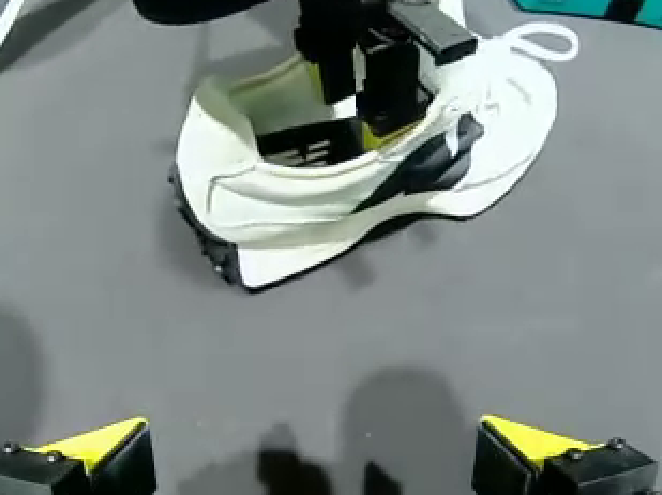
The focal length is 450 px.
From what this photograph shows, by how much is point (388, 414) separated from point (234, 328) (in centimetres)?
10.6

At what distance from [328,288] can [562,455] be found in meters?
0.214

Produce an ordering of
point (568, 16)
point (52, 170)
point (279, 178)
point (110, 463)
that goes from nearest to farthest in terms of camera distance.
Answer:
point (110, 463) < point (279, 178) < point (52, 170) < point (568, 16)

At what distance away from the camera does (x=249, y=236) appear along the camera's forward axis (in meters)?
0.250

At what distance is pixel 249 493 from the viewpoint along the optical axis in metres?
0.228

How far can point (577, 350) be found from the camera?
0.265 meters

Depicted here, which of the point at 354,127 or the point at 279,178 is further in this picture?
the point at 354,127

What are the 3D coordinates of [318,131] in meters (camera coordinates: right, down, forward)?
(-0.008, -0.074, 0.282)

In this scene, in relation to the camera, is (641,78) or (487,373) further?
(641,78)

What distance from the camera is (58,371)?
0.836 ft

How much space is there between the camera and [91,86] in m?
0.371

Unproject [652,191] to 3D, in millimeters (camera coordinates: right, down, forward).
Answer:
(282, -51, 325)

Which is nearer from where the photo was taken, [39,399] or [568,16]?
[39,399]

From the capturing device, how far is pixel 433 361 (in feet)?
0.865

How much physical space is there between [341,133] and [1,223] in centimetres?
28.5

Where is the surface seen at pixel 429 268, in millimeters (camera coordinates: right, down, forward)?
(64, 14, 291)

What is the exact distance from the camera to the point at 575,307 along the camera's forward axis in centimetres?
27.9

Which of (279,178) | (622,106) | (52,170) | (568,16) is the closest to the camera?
(279,178)

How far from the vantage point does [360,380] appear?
0.259m

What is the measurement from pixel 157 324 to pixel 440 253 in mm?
189

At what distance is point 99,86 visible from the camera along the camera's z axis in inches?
14.55

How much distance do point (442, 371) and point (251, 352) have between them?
0.116 m

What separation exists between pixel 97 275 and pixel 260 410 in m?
0.147
